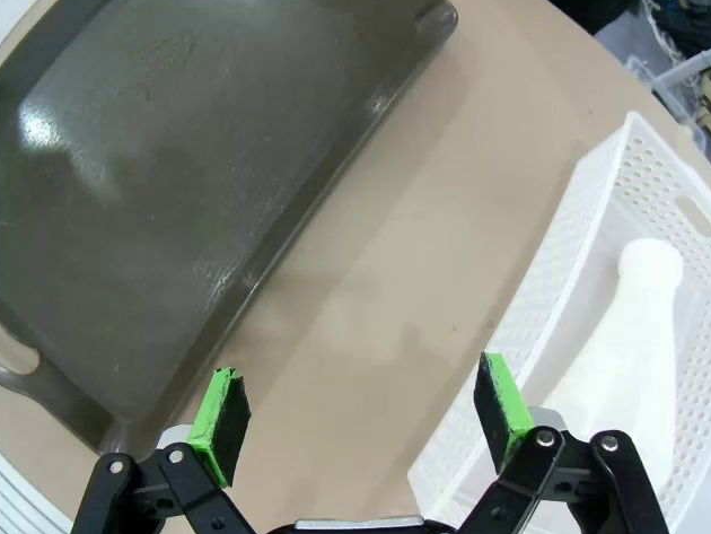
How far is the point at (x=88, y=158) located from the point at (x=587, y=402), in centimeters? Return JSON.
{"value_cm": 40.2}
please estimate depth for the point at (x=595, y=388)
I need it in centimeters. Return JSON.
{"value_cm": 26.6}
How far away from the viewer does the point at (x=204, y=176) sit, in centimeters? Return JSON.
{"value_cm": 24.4}
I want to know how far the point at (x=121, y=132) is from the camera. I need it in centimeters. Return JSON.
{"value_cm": 23.8}
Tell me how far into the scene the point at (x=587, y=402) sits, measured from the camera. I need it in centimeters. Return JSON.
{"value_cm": 26.6}
